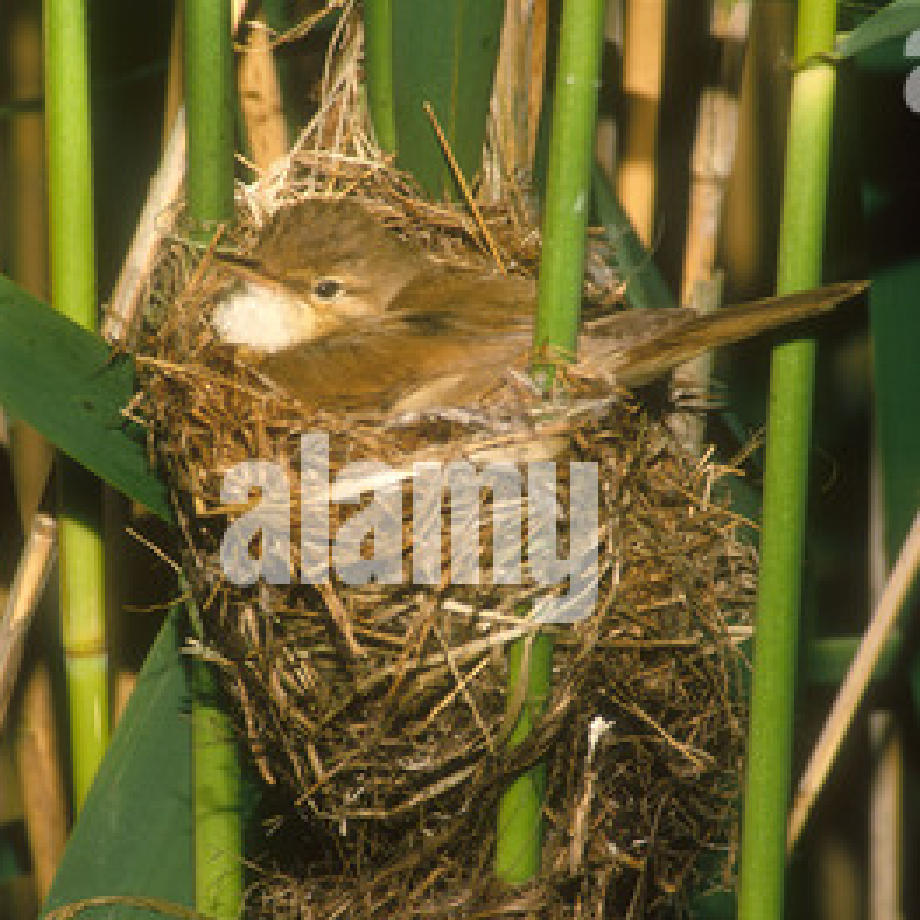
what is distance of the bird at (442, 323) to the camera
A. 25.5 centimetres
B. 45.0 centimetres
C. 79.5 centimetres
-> B.
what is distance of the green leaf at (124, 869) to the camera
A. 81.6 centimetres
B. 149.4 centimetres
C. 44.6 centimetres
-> C.
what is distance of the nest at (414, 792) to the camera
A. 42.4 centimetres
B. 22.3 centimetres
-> A.
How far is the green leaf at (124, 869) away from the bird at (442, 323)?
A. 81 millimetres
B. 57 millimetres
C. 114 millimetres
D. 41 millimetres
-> C.
